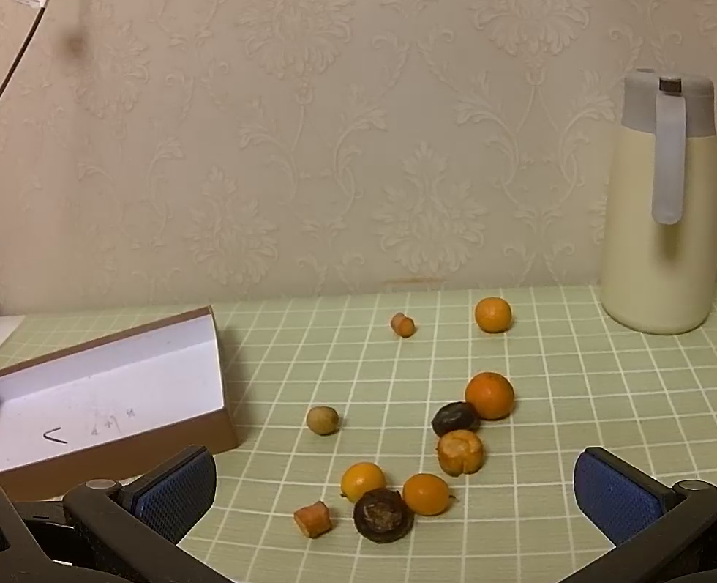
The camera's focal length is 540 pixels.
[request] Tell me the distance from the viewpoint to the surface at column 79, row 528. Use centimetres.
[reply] Roughly 7.7 cm.
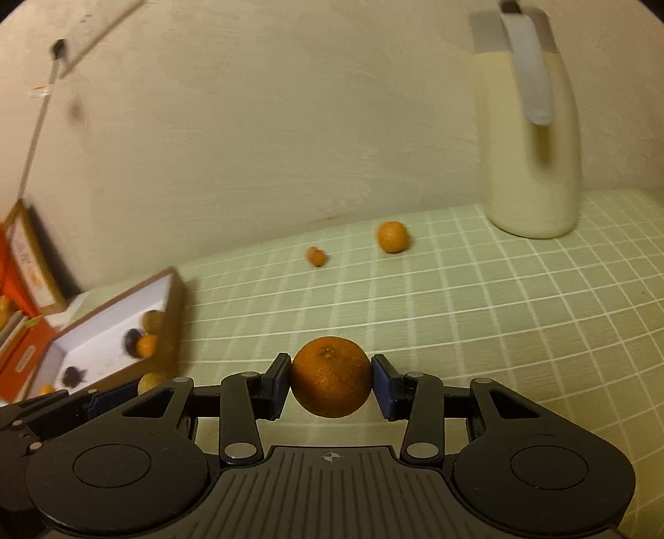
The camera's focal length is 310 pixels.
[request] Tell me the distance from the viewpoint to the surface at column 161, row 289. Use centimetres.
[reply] Roughly 44.1 cm.
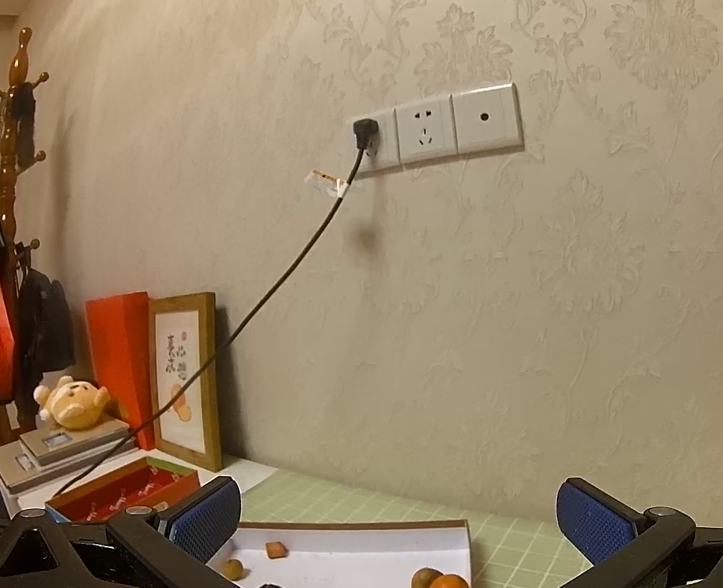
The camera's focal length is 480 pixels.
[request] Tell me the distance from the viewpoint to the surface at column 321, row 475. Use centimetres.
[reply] Roughly 81.6 cm.
